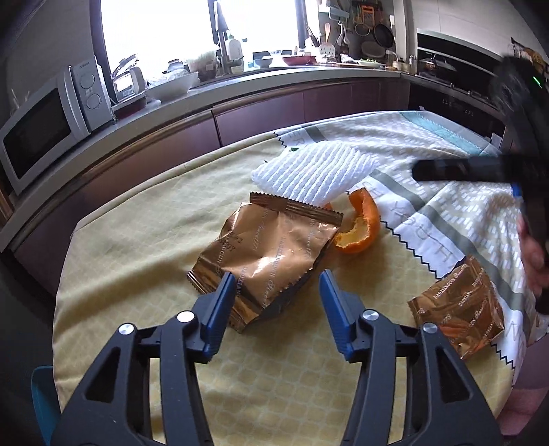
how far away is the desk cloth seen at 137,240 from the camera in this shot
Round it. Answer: 19 centimetres or so.
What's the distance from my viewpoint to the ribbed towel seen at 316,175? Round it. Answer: 18 centimetres or so.
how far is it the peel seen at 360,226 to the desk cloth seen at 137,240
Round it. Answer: The distance is about 22 centimetres.
